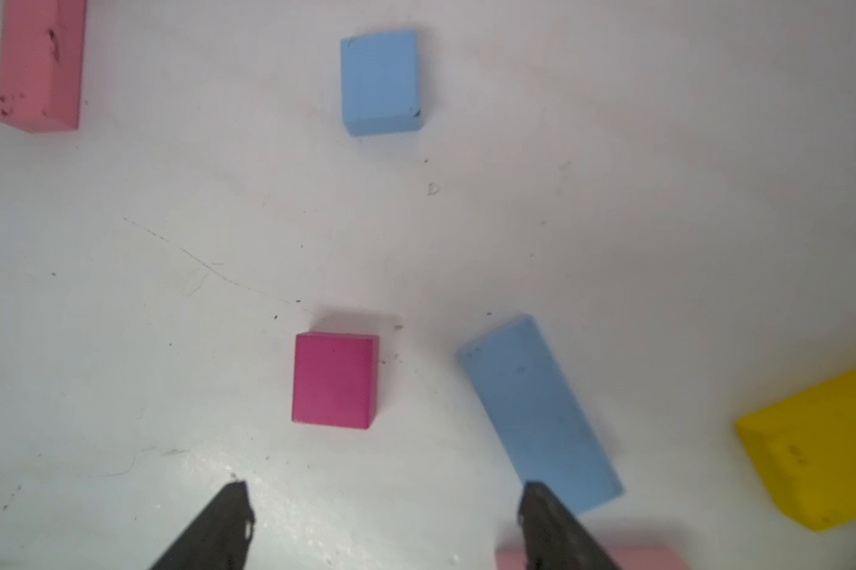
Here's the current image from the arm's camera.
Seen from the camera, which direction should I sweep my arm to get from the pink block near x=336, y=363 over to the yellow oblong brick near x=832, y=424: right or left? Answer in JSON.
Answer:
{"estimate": "right"}
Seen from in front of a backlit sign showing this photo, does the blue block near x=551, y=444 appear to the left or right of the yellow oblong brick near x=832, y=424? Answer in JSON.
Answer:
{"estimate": "left"}
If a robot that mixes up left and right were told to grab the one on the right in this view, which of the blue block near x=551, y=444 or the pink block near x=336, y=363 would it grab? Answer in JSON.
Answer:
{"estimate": "the pink block"}
